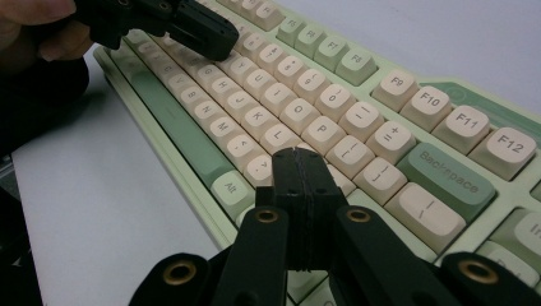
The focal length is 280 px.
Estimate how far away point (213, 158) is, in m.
0.150
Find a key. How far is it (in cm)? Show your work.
Position in the image: (306, 83)
Edges: (300, 96), (321, 72)
Span in pixels = √((321 - 300)² + (96 - 72)²) = 32 px
True span ≈ 1.8 cm
Distance = focal length × true span / span in pixels = 280 × 1.8 / 32 = 15.8 cm
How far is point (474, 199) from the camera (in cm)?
11.1
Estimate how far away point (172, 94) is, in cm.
19.0
